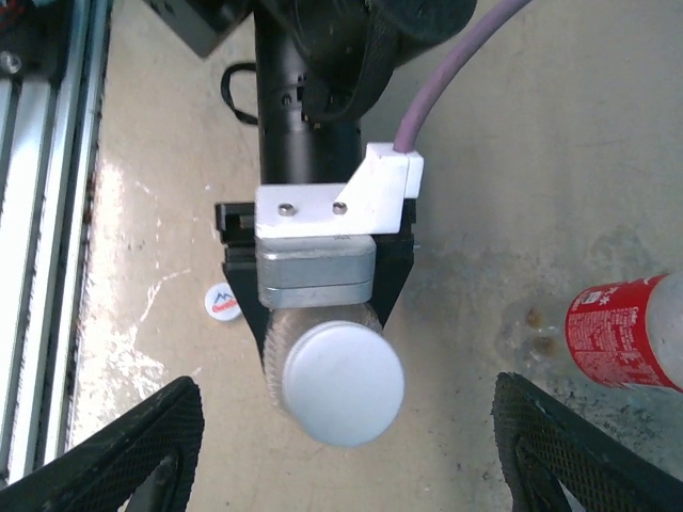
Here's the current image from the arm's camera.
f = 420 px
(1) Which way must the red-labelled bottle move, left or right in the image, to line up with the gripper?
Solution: Left
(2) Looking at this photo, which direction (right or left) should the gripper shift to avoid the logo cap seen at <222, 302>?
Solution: Right
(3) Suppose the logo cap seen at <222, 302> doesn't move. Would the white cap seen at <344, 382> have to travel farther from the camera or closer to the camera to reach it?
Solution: Farther
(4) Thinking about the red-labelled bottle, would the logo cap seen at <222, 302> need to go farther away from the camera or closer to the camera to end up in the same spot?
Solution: Closer
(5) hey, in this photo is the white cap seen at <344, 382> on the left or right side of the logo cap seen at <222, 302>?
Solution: Right
